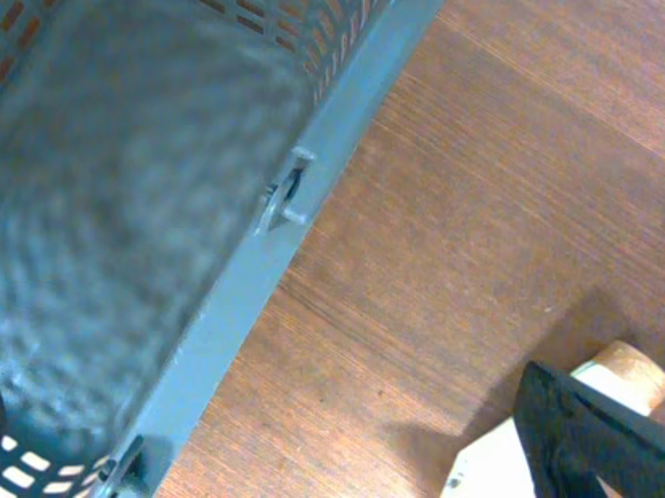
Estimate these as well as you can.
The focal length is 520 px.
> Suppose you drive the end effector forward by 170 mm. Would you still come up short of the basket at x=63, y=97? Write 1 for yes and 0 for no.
1
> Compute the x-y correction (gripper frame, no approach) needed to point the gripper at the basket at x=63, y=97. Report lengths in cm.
Left: 16.5 cm and down: 3.2 cm
